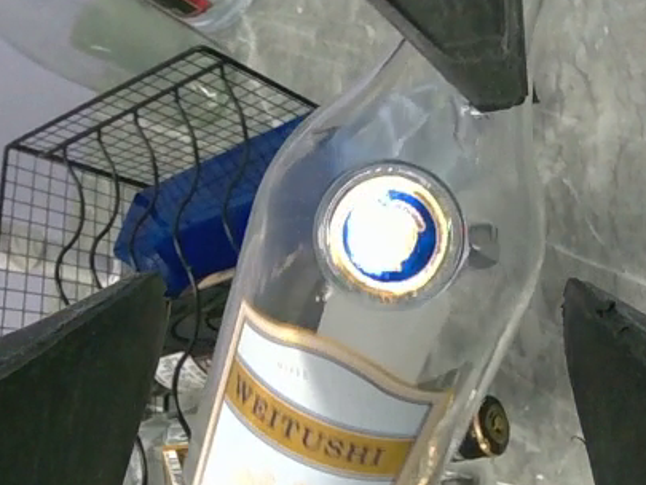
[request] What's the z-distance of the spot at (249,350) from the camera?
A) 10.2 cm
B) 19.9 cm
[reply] B
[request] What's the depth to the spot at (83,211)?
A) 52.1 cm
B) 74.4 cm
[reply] A
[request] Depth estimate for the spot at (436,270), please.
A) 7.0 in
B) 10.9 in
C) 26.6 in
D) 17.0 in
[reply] A
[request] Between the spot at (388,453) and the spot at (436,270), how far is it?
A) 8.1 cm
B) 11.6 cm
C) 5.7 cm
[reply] C
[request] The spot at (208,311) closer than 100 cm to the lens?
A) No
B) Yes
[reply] B
